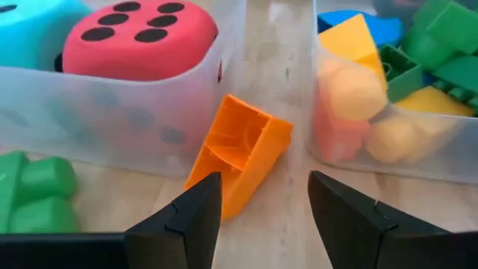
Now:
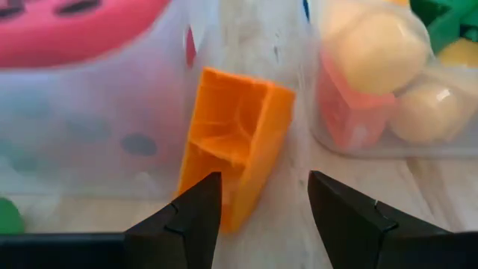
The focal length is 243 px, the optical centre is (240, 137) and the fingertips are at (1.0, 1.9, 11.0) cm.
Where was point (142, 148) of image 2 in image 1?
[174, 139]
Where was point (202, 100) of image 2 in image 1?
[220, 117]
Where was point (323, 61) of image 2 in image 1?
[319, 89]
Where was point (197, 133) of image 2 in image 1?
[211, 141]
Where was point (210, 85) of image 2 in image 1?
[228, 108]
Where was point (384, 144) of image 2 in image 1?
[358, 160]
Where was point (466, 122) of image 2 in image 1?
[421, 150]
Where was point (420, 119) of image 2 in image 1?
[386, 143]
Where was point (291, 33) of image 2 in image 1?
[302, 59]
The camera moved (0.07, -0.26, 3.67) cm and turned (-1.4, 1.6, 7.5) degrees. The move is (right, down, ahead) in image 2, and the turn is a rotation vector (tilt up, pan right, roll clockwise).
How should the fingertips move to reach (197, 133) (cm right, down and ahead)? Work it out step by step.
Match in image 1: (211, 141)
Lens distortion: small
Without the rotation = (211, 141) rotated by (1.4, -1.6, -7.5) degrees = (205, 139)
Parallax in x = 205 − 197 = 8 px, too small to triangulate
Depth ≈ 10.0 cm
Right of the camera = (x − centre x) × depth ÷ focal length = (197 − 240) × 10.0 ÷ 243 = -1.8 cm
Down from the camera = (y − centre y) × depth ÷ focal length = (133 − 137) × 10.0 ÷ 243 = -0.2 cm
Offset = (right, down, depth) − fingertips = (-1.8, -0.2, 10.0) − (1.0, 1.9, 11.0) = (-2.8, -2.1, -1.0) cm
Would closing now pinch that exact spot? no
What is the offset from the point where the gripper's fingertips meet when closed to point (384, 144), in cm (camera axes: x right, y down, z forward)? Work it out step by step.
Match in image 1: (358, 160)
Lens distortion: small
Without the rotation = (358, 160) rotated by (1.4, -1.6, -7.5) degrees = (351, 139)
Parallax in x = 351 − 384 = -33 px
Pixels from centre = 351 − 240 = 111 px
Depth = (focal length × move right − pixels from centre × move ahead) ÷ parallax = (243 × 0.07 − 111 × 3.67) ÷ (-33) = (17.01 − 407.37) ÷ (-33) = -390.36 ÷ (-33) = 11.8 cm
Right of the camera = (x − centre x) × depth ÷ focal length = (384 − 240) × 11.8 ÷ 243 = 7.0 cm
Down from the camera = (y − centre y) × depth ÷ focal length = (144 − 137) × 11.8 ÷ 243 = 0.3 cm
Offset = (right, down, depth) − fingertips = (7.0, 0.3, 11.8) − (1.0, 1.9, 11.0) = (6.0, -1.6, 0.8) cm
Would closing now pinch that exact spot? no
